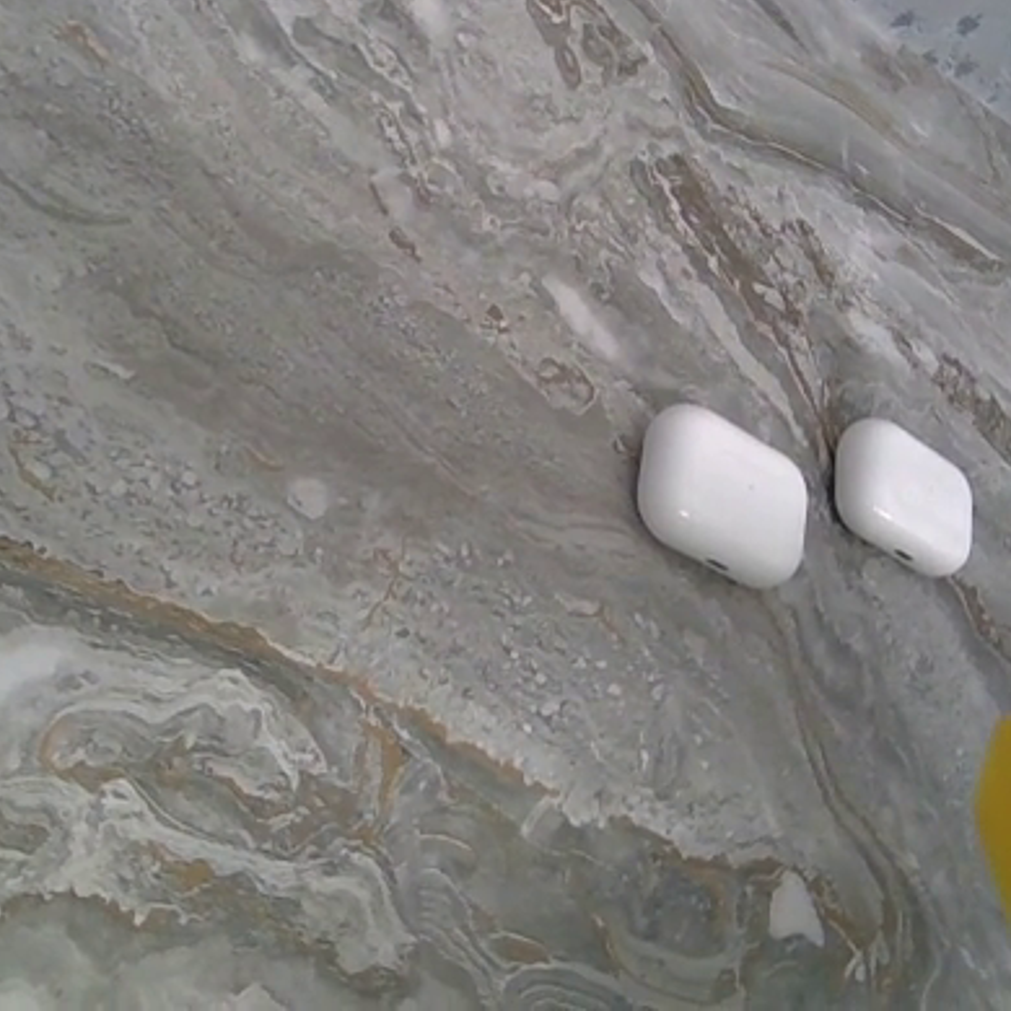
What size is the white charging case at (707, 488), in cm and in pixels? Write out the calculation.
Physical size ≈ 5.5 cm
Endpoints: (643, 455), (802, 537)
Size in pixels = √((802 - 643)² + (537 - 455)²) = 179 px
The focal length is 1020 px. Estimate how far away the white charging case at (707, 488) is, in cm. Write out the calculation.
Distance = focal length · physical size / size in pixels = 1020 · 5.5 / 179 = 31.3 cm
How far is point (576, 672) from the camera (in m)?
0.27
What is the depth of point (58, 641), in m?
0.20
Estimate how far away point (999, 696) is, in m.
0.37
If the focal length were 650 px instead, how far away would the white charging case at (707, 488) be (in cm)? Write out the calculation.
Distance = focal length · physical size / size in pixels = 650 · 5.5 / 179 = 20.0 cm
